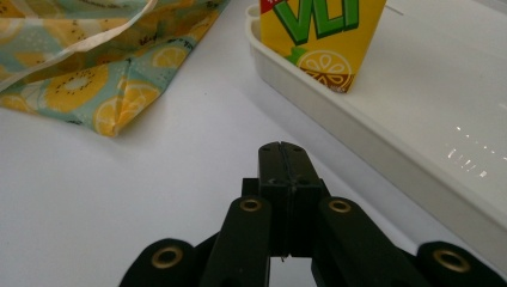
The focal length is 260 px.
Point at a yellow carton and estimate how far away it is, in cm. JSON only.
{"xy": [317, 31], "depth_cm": 15.0}
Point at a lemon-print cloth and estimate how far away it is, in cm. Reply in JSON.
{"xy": [97, 38], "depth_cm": 16.2}
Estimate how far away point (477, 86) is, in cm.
18.2
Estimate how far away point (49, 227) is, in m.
0.159
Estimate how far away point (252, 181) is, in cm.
8.8
